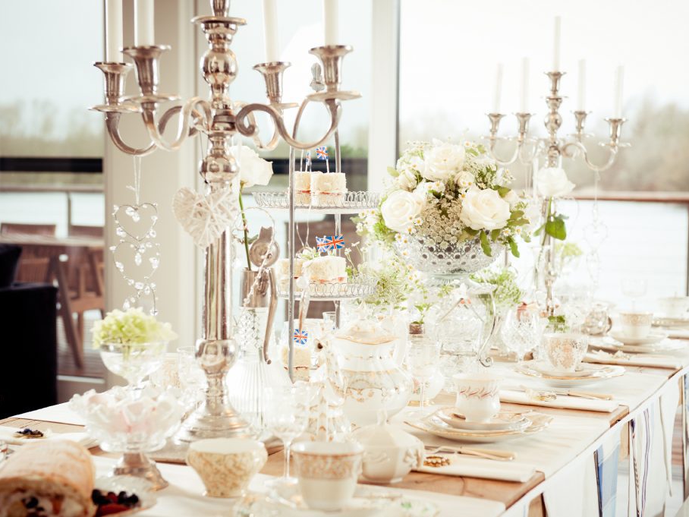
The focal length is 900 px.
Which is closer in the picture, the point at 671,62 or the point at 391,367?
the point at 391,367

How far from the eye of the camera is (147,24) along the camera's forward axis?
1.42 m

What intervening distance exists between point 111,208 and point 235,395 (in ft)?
11.4

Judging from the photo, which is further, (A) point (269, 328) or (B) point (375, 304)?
(B) point (375, 304)

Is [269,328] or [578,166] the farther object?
[578,166]

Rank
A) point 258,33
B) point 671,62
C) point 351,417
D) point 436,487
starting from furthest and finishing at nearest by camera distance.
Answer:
point 671,62 > point 258,33 > point 351,417 > point 436,487

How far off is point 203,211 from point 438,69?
3.86 m

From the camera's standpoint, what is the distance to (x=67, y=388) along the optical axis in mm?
5390

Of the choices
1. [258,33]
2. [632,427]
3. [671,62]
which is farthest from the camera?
[671,62]

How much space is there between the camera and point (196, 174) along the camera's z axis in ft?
15.8

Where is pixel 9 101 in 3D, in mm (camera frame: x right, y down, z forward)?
(-2081, -976, 5608)

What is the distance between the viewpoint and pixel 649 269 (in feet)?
19.7

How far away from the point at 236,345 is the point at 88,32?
4.27 metres

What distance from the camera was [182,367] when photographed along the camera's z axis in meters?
1.62

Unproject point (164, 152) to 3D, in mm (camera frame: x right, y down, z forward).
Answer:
(-922, -543, 4612)

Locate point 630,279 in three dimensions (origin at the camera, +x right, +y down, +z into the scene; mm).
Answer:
(968, 72, 3036)

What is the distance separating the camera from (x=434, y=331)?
7.06ft

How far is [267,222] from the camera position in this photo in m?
4.69

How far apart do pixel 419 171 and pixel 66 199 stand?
11.9 feet

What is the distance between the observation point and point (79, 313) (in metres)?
5.44

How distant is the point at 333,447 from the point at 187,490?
26 centimetres

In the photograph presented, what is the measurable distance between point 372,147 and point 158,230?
1.23 metres

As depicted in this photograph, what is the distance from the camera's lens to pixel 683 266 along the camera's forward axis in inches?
232
